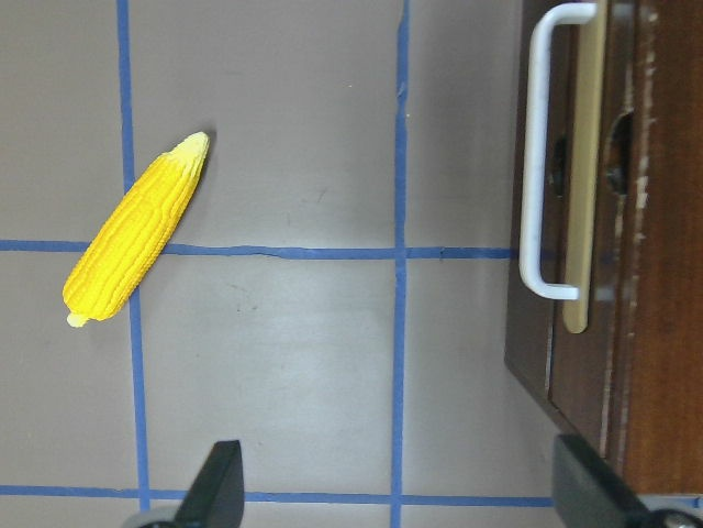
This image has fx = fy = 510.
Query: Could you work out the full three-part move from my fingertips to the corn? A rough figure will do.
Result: Left by 19cm, up by 6cm, forward by 26cm
